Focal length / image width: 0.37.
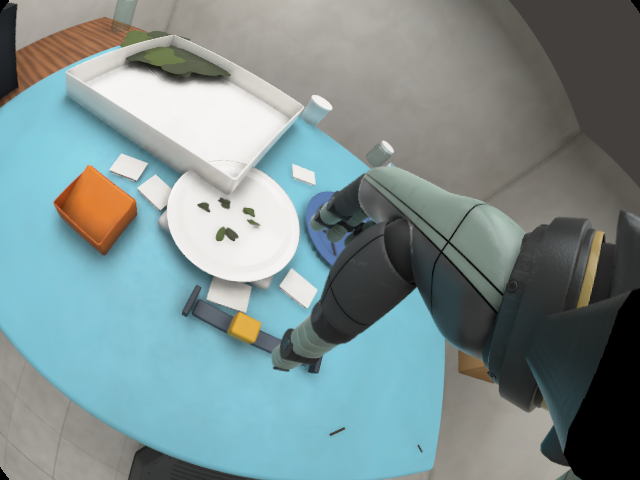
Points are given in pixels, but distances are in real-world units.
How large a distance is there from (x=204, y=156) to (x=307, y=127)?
51.9 cm

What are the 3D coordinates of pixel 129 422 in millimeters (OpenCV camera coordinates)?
(-320, 307, 217)

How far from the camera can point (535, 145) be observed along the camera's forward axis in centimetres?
173.4

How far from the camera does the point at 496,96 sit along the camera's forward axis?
157.8 cm

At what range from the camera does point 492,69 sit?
4.589 ft

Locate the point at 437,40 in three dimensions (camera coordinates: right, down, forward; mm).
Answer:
(1059, -1798, 1403)

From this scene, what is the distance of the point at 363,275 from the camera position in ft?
0.308

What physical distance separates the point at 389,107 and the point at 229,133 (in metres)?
1.988

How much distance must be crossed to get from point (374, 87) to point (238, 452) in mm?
2592

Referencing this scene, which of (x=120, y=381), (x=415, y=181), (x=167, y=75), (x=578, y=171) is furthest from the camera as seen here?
(x=578, y=171)

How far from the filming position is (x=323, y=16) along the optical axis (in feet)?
4.859

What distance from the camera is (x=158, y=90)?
550 millimetres

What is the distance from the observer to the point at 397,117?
2.111 metres

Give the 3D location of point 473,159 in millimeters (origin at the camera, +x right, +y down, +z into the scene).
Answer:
(1732, -908, 2173)

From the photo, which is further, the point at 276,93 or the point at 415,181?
the point at 276,93

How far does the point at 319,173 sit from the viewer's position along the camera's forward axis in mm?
814

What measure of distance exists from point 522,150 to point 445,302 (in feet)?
10.037

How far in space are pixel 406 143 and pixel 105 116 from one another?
2.542 m

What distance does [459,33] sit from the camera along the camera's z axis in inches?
50.09

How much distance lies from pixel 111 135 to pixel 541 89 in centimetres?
319.7

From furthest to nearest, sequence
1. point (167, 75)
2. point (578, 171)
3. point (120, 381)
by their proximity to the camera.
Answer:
point (578, 171) → point (167, 75) → point (120, 381)

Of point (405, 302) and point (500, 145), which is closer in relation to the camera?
point (405, 302)

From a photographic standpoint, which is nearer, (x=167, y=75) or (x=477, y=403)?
(x=167, y=75)
